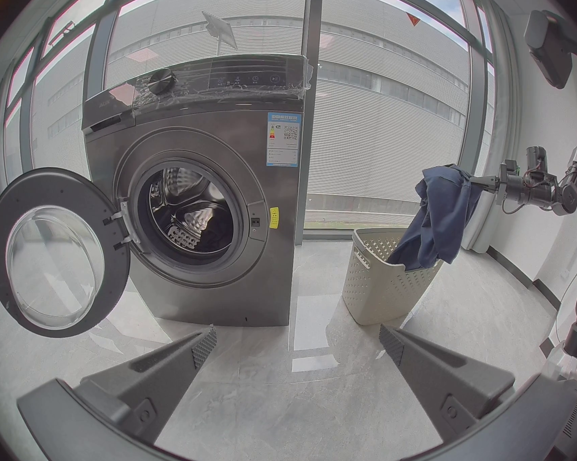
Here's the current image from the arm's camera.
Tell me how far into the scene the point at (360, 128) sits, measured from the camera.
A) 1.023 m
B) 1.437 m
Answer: A)
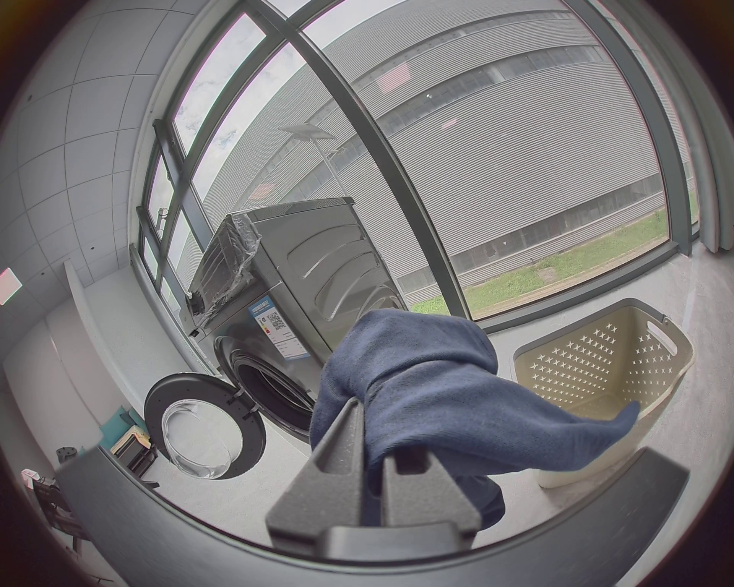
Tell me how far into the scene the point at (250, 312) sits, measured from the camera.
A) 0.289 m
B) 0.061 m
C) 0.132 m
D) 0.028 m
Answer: A)
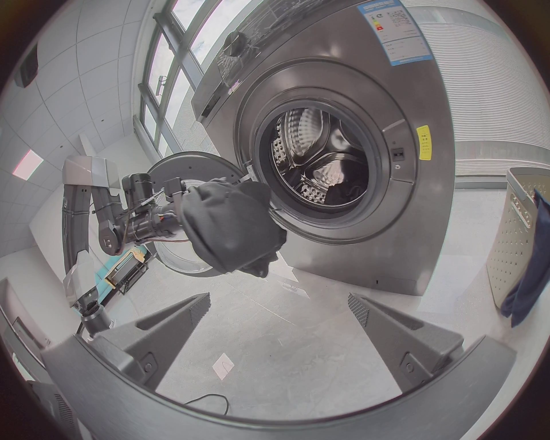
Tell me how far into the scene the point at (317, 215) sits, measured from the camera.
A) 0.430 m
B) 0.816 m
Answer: A)
